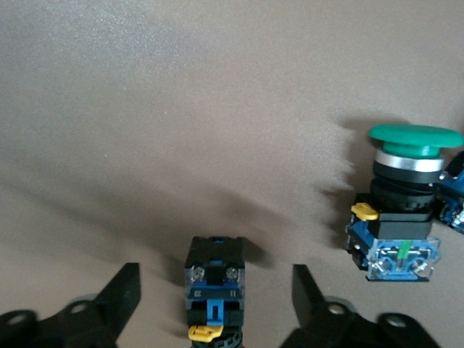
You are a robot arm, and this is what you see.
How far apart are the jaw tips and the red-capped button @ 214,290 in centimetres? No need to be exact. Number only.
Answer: 3
